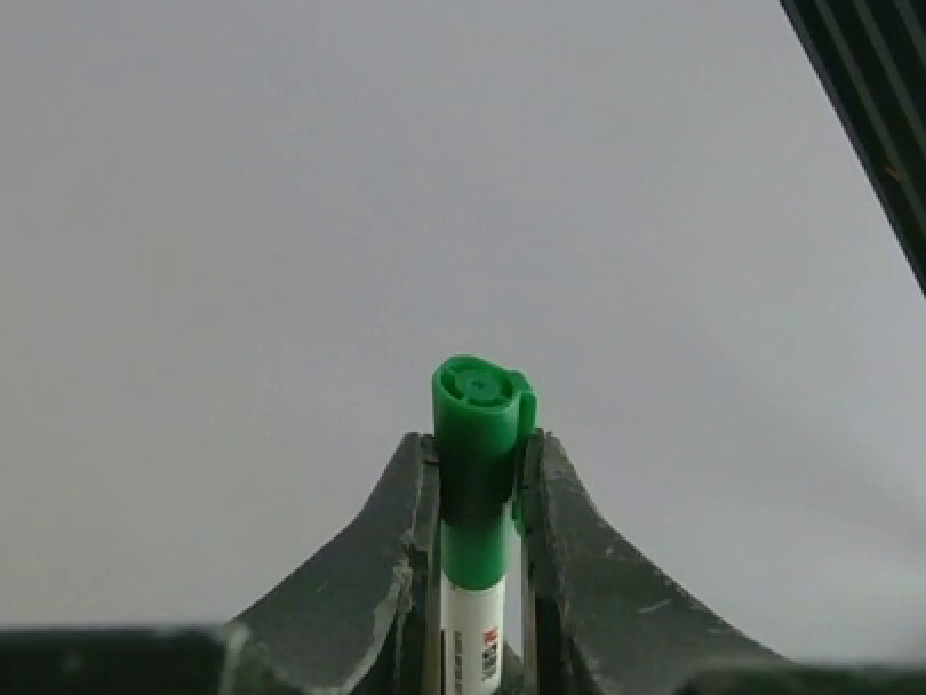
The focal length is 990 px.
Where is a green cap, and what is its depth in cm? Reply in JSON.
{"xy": [483, 394], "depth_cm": 14.3}
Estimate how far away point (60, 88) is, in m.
0.728
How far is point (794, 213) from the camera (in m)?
0.826
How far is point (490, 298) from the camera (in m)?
0.786
